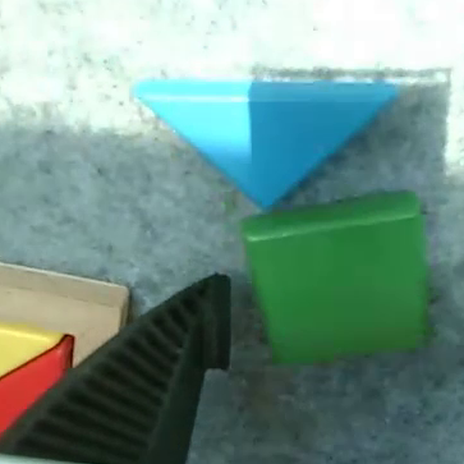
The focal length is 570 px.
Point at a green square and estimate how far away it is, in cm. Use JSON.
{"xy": [338, 272], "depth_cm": 11.6}
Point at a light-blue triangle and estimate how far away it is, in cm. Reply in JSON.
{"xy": [267, 133], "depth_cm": 10.7}
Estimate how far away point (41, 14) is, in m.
0.110
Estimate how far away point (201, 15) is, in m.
0.109
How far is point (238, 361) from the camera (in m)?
0.141
